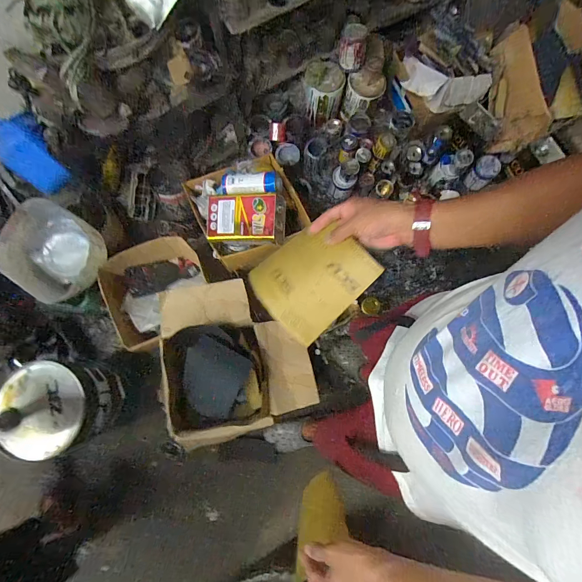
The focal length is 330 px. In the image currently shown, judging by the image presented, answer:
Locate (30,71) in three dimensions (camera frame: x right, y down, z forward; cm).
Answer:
(-82.4, -69.4, 105.1)

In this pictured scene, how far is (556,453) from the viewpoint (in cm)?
20.0

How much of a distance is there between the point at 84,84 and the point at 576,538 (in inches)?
55.35

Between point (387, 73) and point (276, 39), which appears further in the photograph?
point (387, 73)

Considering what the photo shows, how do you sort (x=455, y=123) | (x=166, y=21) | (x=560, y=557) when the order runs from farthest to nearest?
1. (x=455, y=123)
2. (x=166, y=21)
3. (x=560, y=557)

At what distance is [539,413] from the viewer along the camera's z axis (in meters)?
0.222

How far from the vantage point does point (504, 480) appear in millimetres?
233

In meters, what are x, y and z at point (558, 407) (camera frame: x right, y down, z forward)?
(0.169, 0.074, 0.211)

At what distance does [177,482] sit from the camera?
128.9 centimetres

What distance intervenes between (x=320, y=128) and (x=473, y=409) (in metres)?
1.472

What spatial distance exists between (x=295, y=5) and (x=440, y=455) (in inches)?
53.17

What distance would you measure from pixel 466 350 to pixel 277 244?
869mm

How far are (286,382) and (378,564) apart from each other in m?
0.773

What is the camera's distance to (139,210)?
1.451 metres

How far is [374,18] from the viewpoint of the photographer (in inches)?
60.00

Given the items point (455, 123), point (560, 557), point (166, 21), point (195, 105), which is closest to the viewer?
point (560, 557)

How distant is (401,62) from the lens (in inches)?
53.93

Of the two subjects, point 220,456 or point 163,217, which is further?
point 163,217

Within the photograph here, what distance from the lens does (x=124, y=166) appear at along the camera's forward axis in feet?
4.353

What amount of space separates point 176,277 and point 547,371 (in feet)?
4.356

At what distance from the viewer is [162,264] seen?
1368 mm

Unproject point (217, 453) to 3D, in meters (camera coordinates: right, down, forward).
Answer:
(-0.288, 0.636, 1.302)
